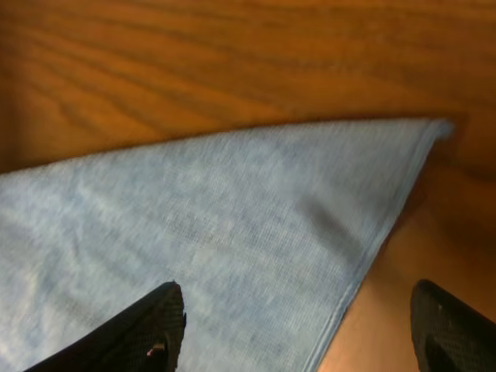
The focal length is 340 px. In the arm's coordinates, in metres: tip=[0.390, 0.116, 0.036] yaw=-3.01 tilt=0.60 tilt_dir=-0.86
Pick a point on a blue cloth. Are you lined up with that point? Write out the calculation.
Blue cloth: at (248, 213)
Spot straight below the gripper: (331, 276)
Error right in the image ≈ -0.037 m
Error up in the image ≈ 0.025 m
Image right, in the arm's axes = (cos(yaw), sin(yaw)) = (cos(-3.01), sin(-3.01)) = (-0.991, -0.131)
Image up, in the arm's axes = (-sin(yaw), cos(yaw)) = (0.131, -0.991)
Move = error right × image right + error up × image up = -0.037 × (-0.991, -0.131) + 0.025 × (0.131, -0.991) = (0.040, -0.020) m
New position = tip + move = (0.390, 0.116) + (0.040, -0.020) = (0.430, 0.096) m
Distance to move = √(0.040² + (-0.020)²) = 0.045 m
Lined up (within 0.02 m)? 0.045 ≥ 0.02, so no
